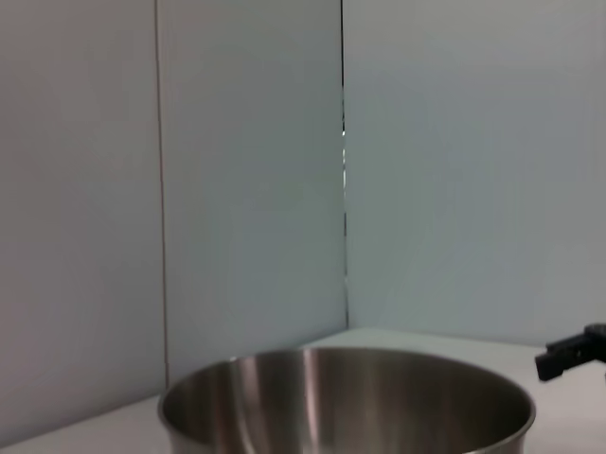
Prompt: Is the surface at column 454, row 259 nearer the camera than the surface at column 67, row 434 is? Return a boolean.
Response: false

Prompt: Give me the depth of the surface at column 452, row 258. (Unit: meters) Just the number.
Response: 0.855

Prompt: Let me know whether the surface at column 454, row 326 is farther from the camera than 1.5 m. Return a boolean.
Response: false

Prompt: Estimate the true distance between the surface at column 67, row 434 and the surface at column 519, row 28. (Unit: meters) Just the number.
Response: 0.732

Prompt: How far does the camera sit from the surface at column 519, row 28 in meters? Just the number.
Response: 0.788

Prompt: Is the gap between the camera and the surface at column 461, row 139 smaller than 0.58 m? Return a boolean.
Response: false

Prompt: Tell me the distance from the viewpoint to the surface at column 500, row 229. (Unit: meters) Just the number.
Response: 0.815

